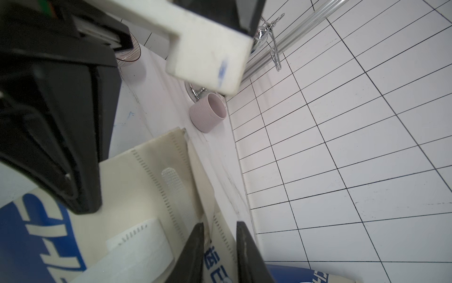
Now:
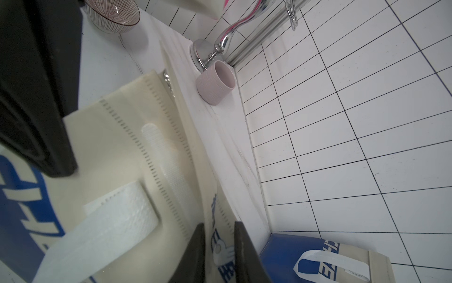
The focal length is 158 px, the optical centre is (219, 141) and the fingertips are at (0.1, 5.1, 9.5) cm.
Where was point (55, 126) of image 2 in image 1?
[93, 170]
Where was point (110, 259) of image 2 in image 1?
out of view
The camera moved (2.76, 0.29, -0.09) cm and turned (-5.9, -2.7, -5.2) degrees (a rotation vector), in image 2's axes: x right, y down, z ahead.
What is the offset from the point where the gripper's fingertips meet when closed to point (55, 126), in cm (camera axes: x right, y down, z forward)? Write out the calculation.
In image 1: (93, 170)
Lens distortion: small
Without the rotation = (93, 170) rotated by (5.9, 2.7, 5.2) degrees = (105, 142)
Disparity in x = 105 - 55 = 50 px
Pixels from centre = 105 - 219 = -114 px
Depth = (focal length × move right - pixels from centre × move ahead) / disparity = (158 × 2.76 - (-114) × (-0.09)) / 50 = (436.08 - 10.26) / 50 = 425.82 / 50 = 8.5 cm
Right of the camera = (x - centre x) × depth / focal length = (55 - 219) × 8.5 / 158 = -8.8 cm
Down from the camera = (y - centre y) × depth / focal length = (126 - 141) × 8.5 / 158 = -0.8 cm
From the fingertips = (right, down, depth) - fingertips = (-8.8, -0.8, 8.5) - (0.1, 5.1, 9.5) = (-8.9, -5.9, -1.0) cm
Between the fingers? no
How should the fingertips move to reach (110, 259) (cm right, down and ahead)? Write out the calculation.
In image 1: out of view, so can't triangulate
Depth ≈ 9.8 cm
Right of the camera ≈ -6.8 cm
Down from the camera ≈ 6.9 cm
From the fingertips = (right, down, depth) - fingertips = (-6.8, 6.9, 9.8) - (0.1, 5.1, 9.5) = (-6.9, 1.8, 0.3) cm
Between the fingers? no
